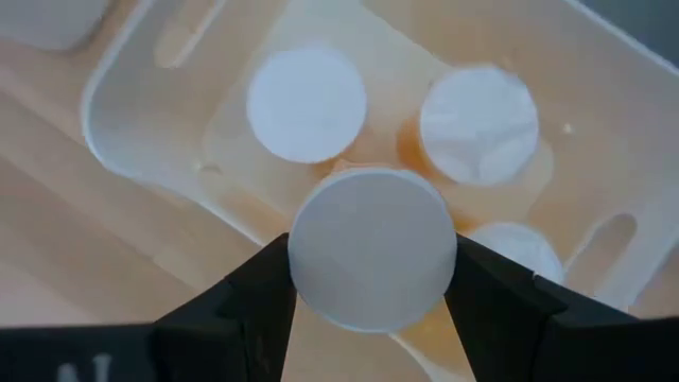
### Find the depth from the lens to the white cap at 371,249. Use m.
0.091 m

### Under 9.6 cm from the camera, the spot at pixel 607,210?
No

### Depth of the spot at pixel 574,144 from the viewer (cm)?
19.0 cm

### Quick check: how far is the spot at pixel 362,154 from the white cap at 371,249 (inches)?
4.3 in

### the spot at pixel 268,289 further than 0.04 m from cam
Yes

